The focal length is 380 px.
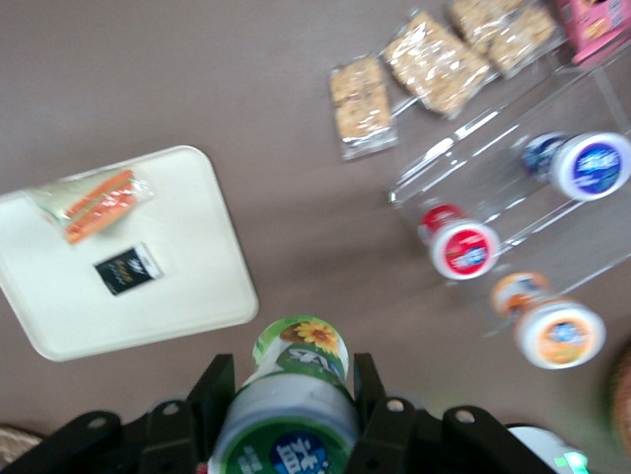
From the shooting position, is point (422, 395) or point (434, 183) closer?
point (434, 183)

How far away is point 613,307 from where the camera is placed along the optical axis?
0.53 meters

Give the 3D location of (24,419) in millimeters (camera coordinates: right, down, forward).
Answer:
(-524, 322, 668)

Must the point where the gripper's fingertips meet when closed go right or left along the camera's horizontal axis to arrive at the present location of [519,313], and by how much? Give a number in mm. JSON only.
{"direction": "right", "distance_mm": 180}

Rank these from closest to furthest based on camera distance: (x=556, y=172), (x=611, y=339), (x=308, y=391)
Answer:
(x=308, y=391) → (x=556, y=172) → (x=611, y=339)

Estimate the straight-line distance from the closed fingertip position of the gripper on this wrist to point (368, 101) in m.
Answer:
0.35

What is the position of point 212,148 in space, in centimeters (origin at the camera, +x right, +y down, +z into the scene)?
(-14.2, -11.8, 50.3)

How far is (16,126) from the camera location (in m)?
0.51

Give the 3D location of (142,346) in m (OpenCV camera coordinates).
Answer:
(-0.284, 0.174, 0.604)

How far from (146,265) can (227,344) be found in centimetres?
17.2

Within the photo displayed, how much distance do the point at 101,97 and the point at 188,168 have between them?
0.471 feet

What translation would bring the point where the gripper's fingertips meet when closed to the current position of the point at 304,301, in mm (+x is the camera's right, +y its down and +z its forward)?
(-13, 41, 407)

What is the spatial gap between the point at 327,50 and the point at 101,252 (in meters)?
0.42

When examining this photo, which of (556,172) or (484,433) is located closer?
(484,433)

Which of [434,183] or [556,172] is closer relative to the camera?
[556,172]

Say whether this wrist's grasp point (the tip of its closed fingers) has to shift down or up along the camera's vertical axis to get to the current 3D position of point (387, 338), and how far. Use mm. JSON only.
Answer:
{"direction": "down", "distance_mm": 98}

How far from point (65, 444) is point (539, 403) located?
2.209 feet

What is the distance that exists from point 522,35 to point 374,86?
0.523ft

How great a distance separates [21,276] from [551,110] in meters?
0.78

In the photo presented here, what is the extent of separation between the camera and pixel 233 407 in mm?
122

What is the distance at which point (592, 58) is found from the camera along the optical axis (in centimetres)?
39.7

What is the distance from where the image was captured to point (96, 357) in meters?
0.62

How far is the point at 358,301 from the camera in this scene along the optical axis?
55.6 cm

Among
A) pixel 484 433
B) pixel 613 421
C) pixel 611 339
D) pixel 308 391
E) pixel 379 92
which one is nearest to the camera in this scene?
pixel 484 433

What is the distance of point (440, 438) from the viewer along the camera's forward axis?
98 mm

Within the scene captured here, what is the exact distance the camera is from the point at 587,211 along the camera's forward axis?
49.2 cm

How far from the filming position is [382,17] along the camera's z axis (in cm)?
44.3
